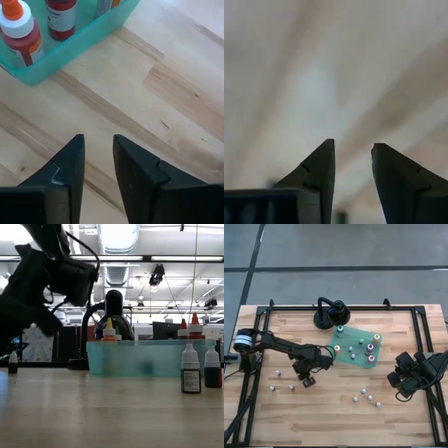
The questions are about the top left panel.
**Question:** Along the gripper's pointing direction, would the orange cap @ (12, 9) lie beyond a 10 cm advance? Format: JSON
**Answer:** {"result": false}

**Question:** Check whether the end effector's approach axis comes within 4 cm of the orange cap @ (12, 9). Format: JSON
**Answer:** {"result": false}

